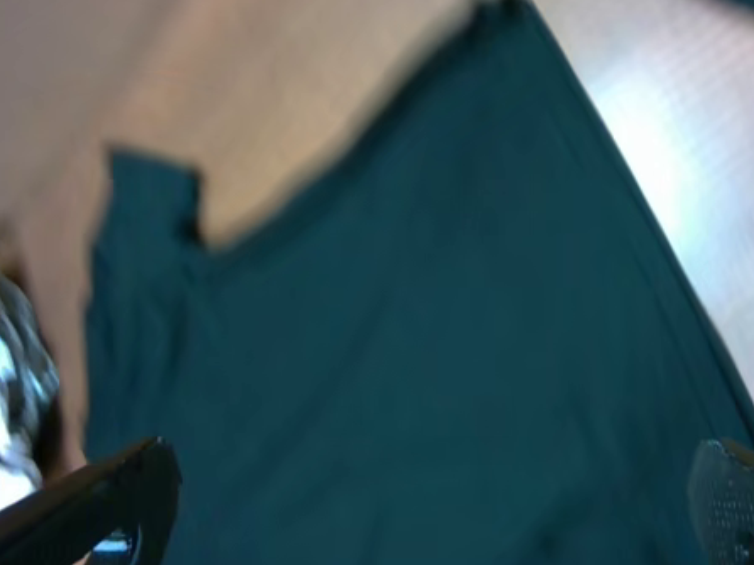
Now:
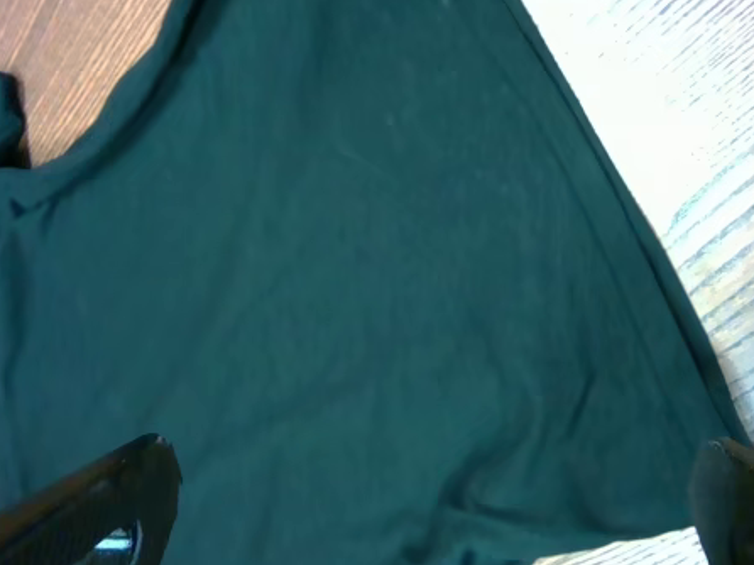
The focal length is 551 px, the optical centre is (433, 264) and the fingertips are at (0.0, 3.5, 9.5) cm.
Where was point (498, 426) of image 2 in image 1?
[584, 484]
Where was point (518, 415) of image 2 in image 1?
[601, 475]
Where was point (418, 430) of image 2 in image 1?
[514, 485]
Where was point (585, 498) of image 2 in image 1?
[659, 551]
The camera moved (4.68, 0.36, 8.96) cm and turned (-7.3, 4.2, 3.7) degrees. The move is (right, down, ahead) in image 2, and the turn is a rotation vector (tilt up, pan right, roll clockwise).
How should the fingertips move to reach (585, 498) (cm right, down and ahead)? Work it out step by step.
In image 1: (659, 551)
Lens distortion: small
Corrected for the turn = (659, 551) rotated by (7.3, -4.2, -3.7) degrees = (617, 448)
Disparity in y = 448 - 498 = -50 px
Pixels from centre = 448 - 264 = 184 px
Depth = (focal length · move down - pixels from centre · move ahead) / disparity = (551 · 0.36 - 184 · 8.96) / (-50) = (198.36 - 1648.64) / (-50) = -1450.28 / (-50) = 29.0 cm
Right of the camera = (x - centre x) · depth / focal length = (585 - 433) · 29.0 / 551 = 8.0 cm
Down from the camera = (y - centre y) · depth / focal length = (498 - 264) · 29.0 / 551 = 12.3 cm
From the fingertips = (right, down, depth) - fingertips = (8.0, 12.3, 29.0) - (0.0, 3.5, 9.5) = (8.0, 8.8, 19.5) cm
Is that point where the fingertips would close? no
